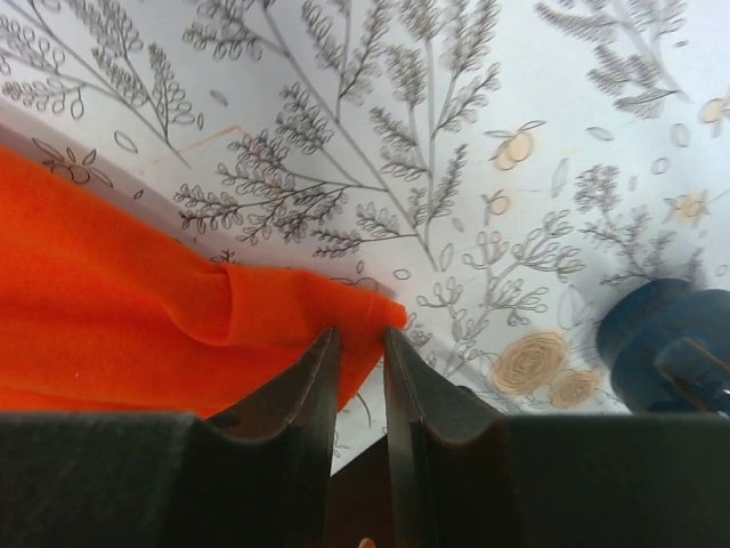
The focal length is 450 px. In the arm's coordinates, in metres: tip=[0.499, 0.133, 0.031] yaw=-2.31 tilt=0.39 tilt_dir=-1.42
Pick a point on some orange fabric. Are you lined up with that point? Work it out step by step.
Orange fabric: at (120, 320)
Where the gripper would land: (354, 318)
Gap right in the image ≈ -0.072 m
Gap up in the image ≈ 0.014 m
Image right, in the arm's axes = (cos(yaw), sin(yaw)) = (cos(-2.31), sin(-2.31)) = (-0.674, -0.739)
Image up, in the arm's axes = (-sin(yaw), cos(yaw)) = (0.739, -0.674)
Move = gap right · image right + gap up · image up = -0.072 · (-0.674, -0.739) + 0.014 · (0.739, -0.674) = (0.059, 0.044) m
Target = tip + move = (0.499, 0.133) + (0.059, 0.044) = (0.558, 0.177) m
Length of the move = √(0.059² + 0.044²) = 0.074 m
Lined up (within 0.02 m)? 0.074 ≥ 0.02, so no
